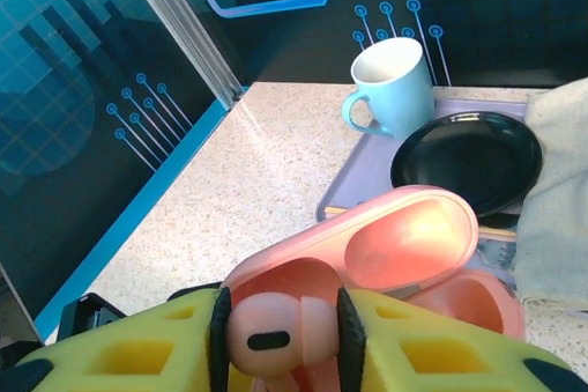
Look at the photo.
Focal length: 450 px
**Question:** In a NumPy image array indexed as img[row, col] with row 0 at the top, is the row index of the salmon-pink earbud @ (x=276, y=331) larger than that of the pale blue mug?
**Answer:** yes

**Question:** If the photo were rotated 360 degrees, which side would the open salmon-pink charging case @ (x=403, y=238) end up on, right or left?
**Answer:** right

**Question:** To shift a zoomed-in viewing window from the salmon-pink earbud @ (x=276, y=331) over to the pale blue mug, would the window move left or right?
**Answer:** right

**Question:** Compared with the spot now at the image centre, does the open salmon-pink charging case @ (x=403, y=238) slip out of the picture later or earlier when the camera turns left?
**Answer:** earlier

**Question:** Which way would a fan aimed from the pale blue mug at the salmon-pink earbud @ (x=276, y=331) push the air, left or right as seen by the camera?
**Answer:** left

